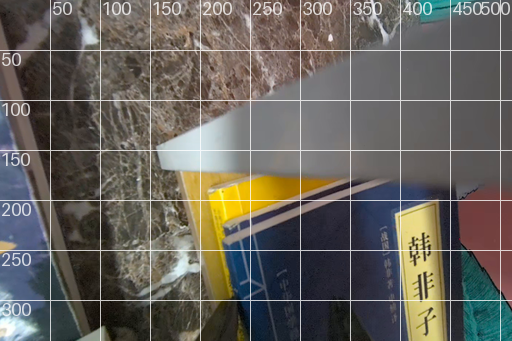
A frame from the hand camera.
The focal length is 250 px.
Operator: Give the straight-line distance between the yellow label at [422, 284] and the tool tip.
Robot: Around 9.3 cm, I'd say.
